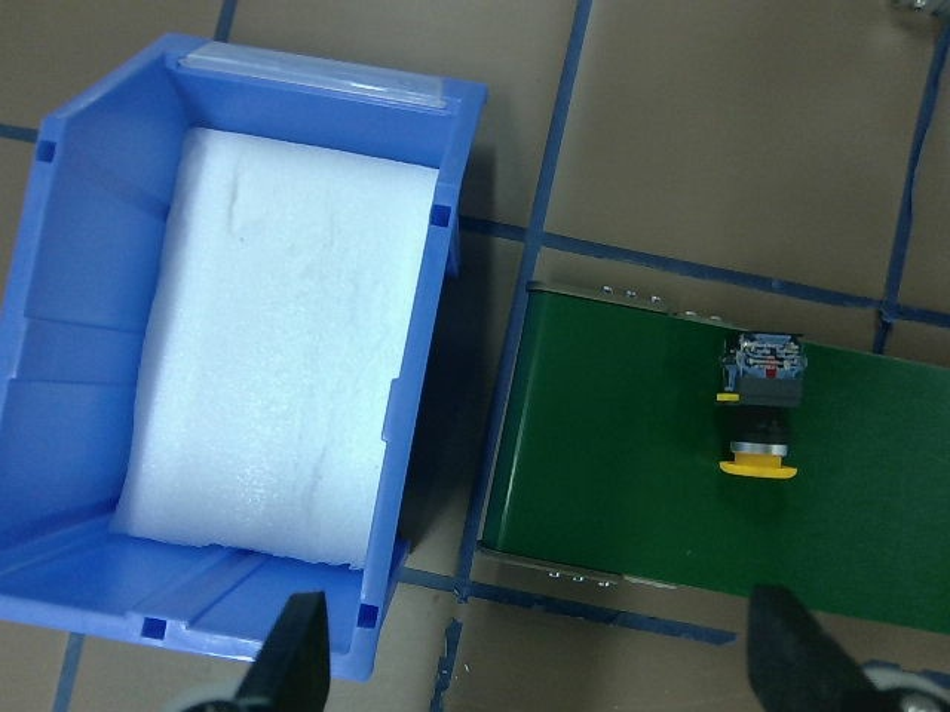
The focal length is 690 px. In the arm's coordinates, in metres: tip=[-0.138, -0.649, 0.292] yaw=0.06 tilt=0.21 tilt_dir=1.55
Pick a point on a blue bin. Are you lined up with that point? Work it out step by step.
Blue bin: pixel (80, 288)
Where the gripper would land: (499, 499)
Offset right in the image ≈ -0.218 m
Offset up in the image ≈ 0.117 m
Image right, in the arm's axes = (cos(yaw), sin(yaw)) = (cos(0.06), sin(0.06)) = (0.998, 0.060)
Image up, in the arm's axes = (-sin(yaw), cos(yaw)) = (-0.060, 0.998)
Move = offset right * image right + offset up * image up = -0.218 * (0.998, 0.060) + 0.117 * (-0.060, 0.998) = (-0.225, 0.104) m
New position = tip + move = (-0.138, -0.649) + (-0.225, 0.104) = (-0.363, -0.545) m
Distance to move = sqrt((-0.225)^2 + 0.104^2) = 0.248 m
Lined up (within 0.02 m)? 0.248 >= 0.02, so no
